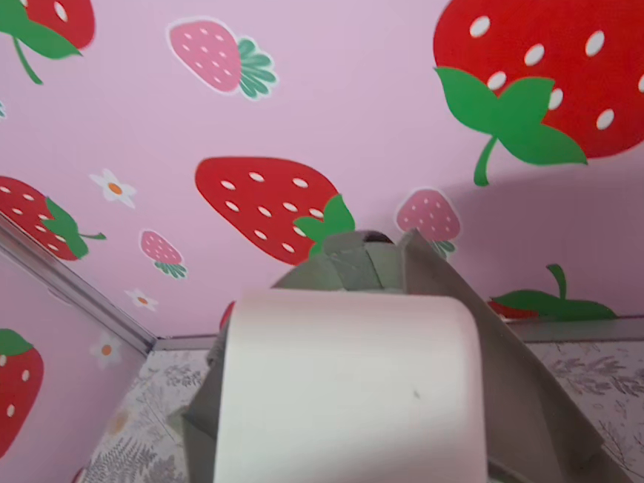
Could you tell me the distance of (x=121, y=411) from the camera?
84.1 cm

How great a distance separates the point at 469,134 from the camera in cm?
39.9

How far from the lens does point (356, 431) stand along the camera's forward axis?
0.081 metres

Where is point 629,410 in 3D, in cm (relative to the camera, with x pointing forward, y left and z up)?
(41.0, -26.5, -13.6)

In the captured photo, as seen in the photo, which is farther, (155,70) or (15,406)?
(15,406)

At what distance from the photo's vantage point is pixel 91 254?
0.795m

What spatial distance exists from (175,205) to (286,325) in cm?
56.5

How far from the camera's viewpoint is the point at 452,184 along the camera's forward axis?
44.2 centimetres

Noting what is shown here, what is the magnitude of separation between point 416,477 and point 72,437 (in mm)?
921

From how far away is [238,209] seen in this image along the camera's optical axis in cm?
58.6

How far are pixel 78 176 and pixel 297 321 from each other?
0.643 metres

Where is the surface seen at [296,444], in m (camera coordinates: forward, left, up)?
(0.081, 0.004, -0.031)

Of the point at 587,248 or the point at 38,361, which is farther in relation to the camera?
the point at 38,361

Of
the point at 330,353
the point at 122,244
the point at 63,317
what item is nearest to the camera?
the point at 330,353

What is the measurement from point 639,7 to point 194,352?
735 millimetres

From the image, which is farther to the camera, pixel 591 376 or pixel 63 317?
pixel 63 317

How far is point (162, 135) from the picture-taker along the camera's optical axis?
540 millimetres

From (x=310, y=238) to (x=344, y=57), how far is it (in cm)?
23.0

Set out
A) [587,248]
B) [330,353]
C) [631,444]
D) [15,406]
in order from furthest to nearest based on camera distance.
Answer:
[15,406] > [587,248] > [631,444] > [330,353]

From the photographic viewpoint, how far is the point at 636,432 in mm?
396

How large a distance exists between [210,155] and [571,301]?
0.398m

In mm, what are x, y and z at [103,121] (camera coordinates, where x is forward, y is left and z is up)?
(557, 234, 120)

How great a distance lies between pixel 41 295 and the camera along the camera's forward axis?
0.844 metres
